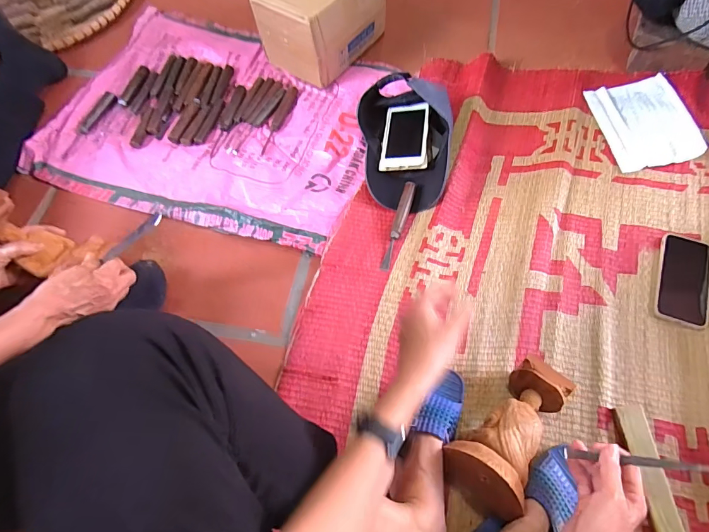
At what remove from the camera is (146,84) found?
932 mm

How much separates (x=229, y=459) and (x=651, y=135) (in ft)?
2.92

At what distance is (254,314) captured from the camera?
697 mm

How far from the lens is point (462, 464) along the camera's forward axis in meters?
0.49

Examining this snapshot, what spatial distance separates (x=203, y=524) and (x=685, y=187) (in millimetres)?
878

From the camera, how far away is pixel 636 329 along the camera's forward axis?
23.47 inches

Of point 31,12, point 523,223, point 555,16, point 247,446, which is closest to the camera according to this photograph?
point 247,446

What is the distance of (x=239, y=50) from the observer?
0.95 m

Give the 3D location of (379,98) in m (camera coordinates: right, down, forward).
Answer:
(0.052, -0.326, 0.788)

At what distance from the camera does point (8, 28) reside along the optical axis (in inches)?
37.26

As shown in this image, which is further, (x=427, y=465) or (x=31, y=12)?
(x=31, y=12)

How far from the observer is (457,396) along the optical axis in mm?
575

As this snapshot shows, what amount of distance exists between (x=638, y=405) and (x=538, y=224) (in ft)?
1.05

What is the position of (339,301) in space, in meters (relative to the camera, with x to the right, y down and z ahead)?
(-0.021, 0.059, 0.671)

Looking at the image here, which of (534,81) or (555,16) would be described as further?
(555,16)

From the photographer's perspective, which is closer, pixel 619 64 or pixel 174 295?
pixel 174 295

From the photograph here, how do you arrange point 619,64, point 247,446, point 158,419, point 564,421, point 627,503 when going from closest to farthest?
point 158,419 → point 247,446 → point 627,503 → point 564,421 → point 619,64

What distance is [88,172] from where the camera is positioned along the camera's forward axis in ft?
2.80

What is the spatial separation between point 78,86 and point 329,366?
33.33 inches

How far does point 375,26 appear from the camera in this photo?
89.5cm

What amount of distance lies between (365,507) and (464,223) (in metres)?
0.50

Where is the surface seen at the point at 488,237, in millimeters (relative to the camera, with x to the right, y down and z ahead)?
(239, -51, 693)

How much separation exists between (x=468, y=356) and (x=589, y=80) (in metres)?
0.66
